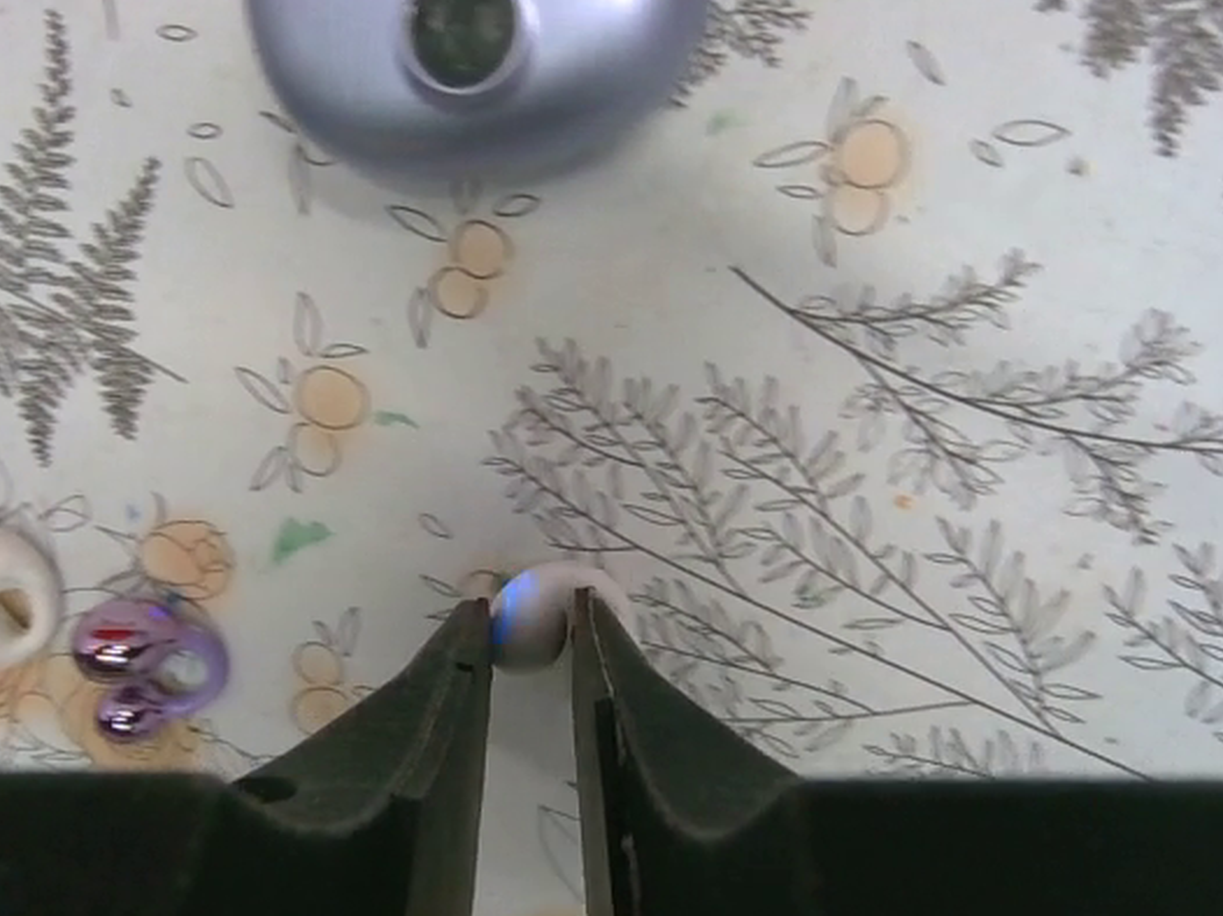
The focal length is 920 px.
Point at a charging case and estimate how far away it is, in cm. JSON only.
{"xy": [417, 54], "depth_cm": 11.6}
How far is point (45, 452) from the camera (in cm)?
17.2
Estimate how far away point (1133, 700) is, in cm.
14.8
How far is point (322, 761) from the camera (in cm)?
8.2
